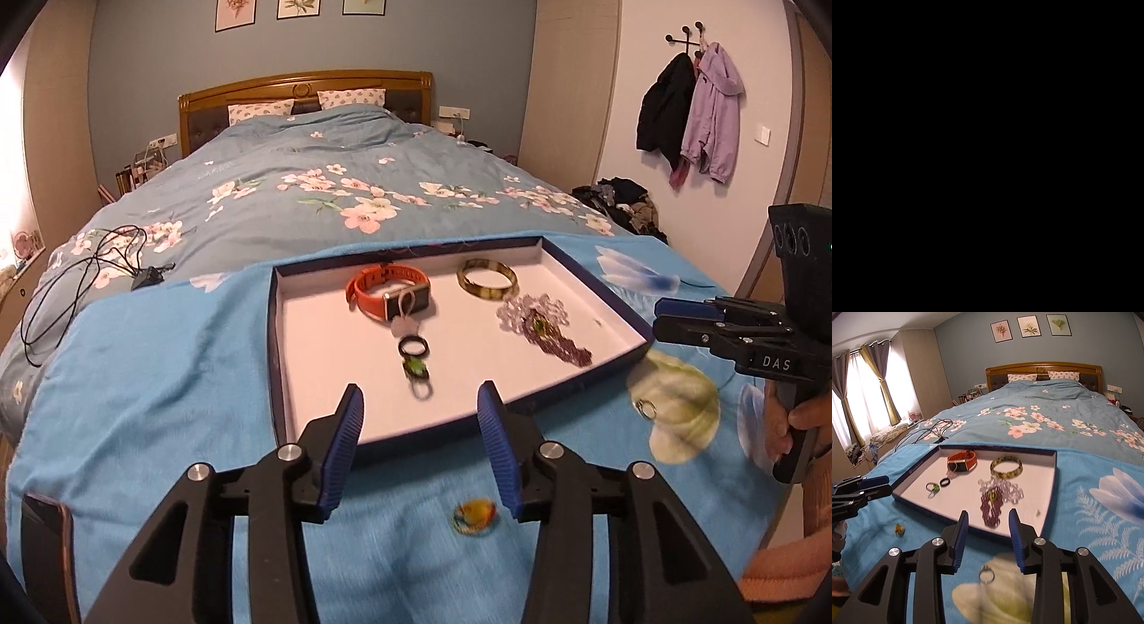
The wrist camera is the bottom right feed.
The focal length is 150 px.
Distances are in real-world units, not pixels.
Euclidean the spot at pixel (1000,525)–the spot at pixel (1110,443):
22.7 inches
camera range to the spot at pixel (1110,443):
17.3 inches
the spot at pixel (995,572) depth:
5.3 inches
distance camera to the spot at pixel (1052,412):
31.6 inches
the spot at pixel (1026,391) observed depth:
51.8 inches
depth to the spot at pixel (1000,525):
7.3 inches
the spot at pixel (995,410) camera depth:
32.4 inches
the spot at pixel (1040,419) distance from lens:
27.7 inches
